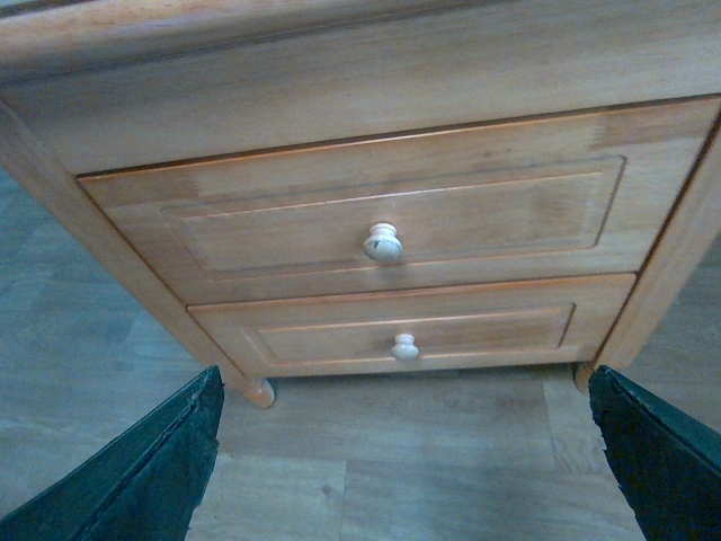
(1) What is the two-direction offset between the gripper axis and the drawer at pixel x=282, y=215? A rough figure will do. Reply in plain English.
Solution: It's 60mm left and 43mm down.
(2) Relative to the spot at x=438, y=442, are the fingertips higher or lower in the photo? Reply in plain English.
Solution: In the photo, the fingertips appear higher than the spot at x=438, y=442.
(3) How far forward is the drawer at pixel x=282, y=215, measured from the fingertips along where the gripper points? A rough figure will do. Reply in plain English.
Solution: 198mm ahead.
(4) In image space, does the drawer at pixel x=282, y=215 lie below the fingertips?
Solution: No.
